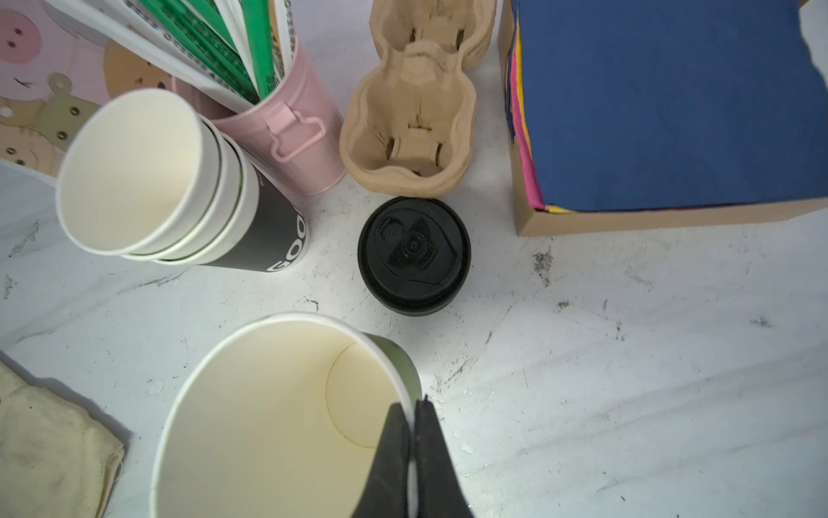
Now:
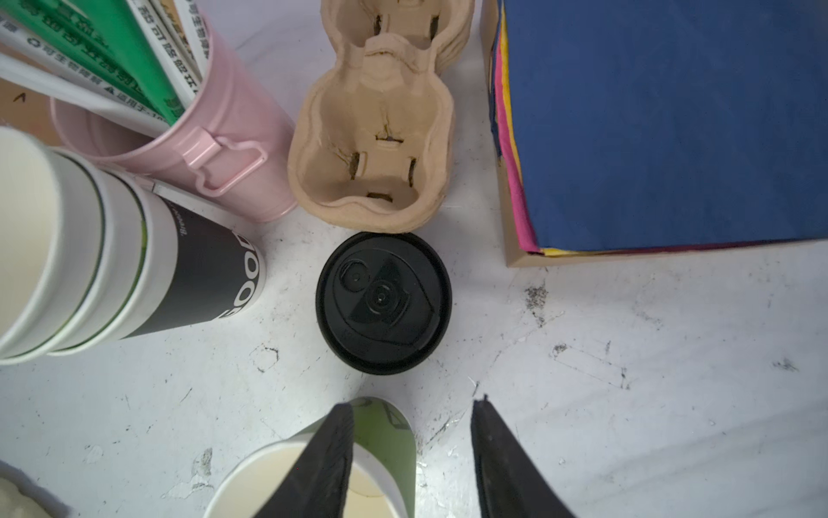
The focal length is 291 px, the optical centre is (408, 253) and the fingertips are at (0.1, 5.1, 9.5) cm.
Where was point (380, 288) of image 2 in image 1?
[413, 238]
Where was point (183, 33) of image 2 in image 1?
[276, 33]
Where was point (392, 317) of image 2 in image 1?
[422, 261]
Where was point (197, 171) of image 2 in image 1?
[275, 137]
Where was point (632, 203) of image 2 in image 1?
[623, 173]
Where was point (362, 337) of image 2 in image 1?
[397, 277]
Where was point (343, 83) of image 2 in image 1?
[386, 79]
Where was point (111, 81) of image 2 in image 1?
[213, 69]
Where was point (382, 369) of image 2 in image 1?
[411, 309]
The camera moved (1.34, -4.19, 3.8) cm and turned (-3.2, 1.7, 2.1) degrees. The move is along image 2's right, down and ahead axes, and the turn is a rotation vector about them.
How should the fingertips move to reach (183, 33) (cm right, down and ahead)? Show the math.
In image 1: (276, 33)
Lens distortion: small
Without the rotation = (276, 33) rotated by (3.2, -1.7, -2.1) degrees = (250, 8)
Shift in x = 250 - 183 = 67 px
Pixels from centre = 250 - 408 = -158 px
Depth = (focal length * move right - pixels from centre * move ahead) / shift = (291 * 1.34 - (-158) * 3.8) / 67 = (389.94 - (-600.4)) / 67 = 990.34 / 67 = 14.8 cm
Right of the camera: about -11.6 cm
Down from the camera: about -10.5 cm
Offset = (right, down, depth) - fingertips = (-11.6, -10.5, 14.8) - (0.1, 5.1, 9.5) = (-11.7, -15.6, 5.3) cm
Between the fingers? no
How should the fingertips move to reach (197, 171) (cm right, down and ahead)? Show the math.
In image 1: (275, 137)
Lens distortion: small
Without the rotation = (275, 137) rotated by (3.2, -1.7, -2.1) degrees = (256, 121)
Shift in x = 256 - 197 = 59 px
Pixels from centre = 256 - 408 = -152 px
Depth = (focal length * move right - pixels from centre * move ahead) / shift = (291 * 1.34 - (-152) * 3.8) / 59 = (389.94 - (-577.6)) / 59 = 967.54 / 59 = 16.4 cm
Right of the camera: about -11.9 cm
Down from the camera: about -4.3 cm
Offset = (right, down, depth) - fingertips = (-11.9, -4.3, 16.4) - (0.1, 5.1, 9.5) = (-12.0, -9.4, 6.9) cm
Between the fingers? no
